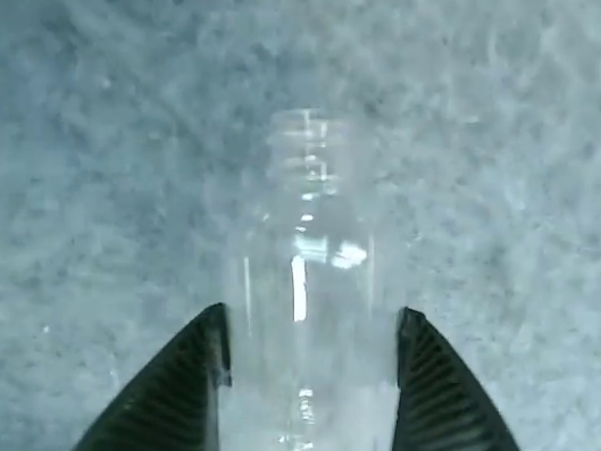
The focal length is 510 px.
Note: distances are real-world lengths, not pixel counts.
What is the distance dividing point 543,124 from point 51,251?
0.14 meters

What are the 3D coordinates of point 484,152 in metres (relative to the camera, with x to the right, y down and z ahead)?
(0.051, -0.020, 0.139)

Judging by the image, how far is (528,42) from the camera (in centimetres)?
13.2

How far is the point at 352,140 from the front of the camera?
13.7 centimetres

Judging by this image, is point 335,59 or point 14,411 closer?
point 335,59

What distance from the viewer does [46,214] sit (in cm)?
14.4

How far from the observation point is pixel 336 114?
13.7 cm

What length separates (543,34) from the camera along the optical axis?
5.17 inches

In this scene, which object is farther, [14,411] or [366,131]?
[14,411]

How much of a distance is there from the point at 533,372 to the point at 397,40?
0.359 feet

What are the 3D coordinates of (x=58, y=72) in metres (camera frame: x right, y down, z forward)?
(-0.061, -0.039, 0.135)

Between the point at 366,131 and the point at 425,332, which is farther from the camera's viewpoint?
the point at 366,131

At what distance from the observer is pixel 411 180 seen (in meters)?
0.14

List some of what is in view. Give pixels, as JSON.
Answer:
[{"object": "clear bottle", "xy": [308, 298]}]

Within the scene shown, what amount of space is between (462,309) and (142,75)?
0.11 m

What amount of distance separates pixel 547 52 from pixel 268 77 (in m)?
0.07

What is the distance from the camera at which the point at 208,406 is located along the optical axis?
0.319 feet

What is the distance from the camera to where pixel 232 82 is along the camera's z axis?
135 mm
